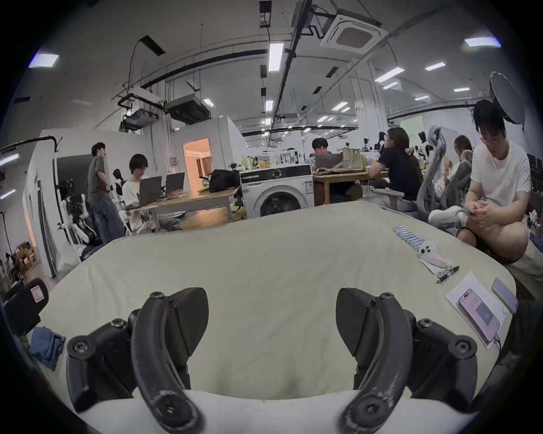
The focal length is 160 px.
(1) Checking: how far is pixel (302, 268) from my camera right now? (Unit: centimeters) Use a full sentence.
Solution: The estimated depth of pixel (302, 268) from the camera is 45 cm.
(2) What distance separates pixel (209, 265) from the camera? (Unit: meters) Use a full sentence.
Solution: Pixel (209, 265) lies at roughly 0.52 m from the camera.
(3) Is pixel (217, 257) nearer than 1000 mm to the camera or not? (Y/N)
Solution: Y
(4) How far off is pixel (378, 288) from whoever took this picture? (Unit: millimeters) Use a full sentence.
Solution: The distance between the lens and pixel (378, 288) is 305 mm.
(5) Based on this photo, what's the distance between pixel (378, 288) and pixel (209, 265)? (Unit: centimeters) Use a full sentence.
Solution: Pixel (378, 288) and pixel (209, 265) are 51 cm apart.
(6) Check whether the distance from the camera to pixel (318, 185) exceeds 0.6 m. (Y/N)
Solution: Y
